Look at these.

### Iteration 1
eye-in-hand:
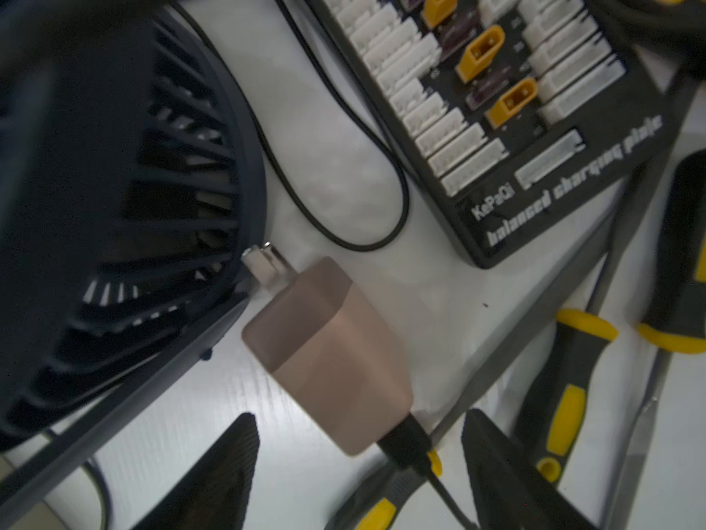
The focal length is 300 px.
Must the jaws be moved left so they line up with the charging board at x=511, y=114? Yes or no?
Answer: No

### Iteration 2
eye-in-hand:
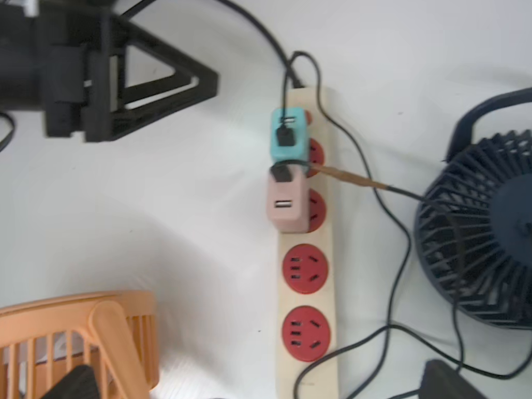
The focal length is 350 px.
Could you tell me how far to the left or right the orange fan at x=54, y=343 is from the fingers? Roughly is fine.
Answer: Left by 0.13 metres
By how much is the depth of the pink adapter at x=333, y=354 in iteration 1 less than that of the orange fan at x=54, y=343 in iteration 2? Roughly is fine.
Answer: 0.14 metres
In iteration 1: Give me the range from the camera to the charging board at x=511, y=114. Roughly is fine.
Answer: 0.09 metres
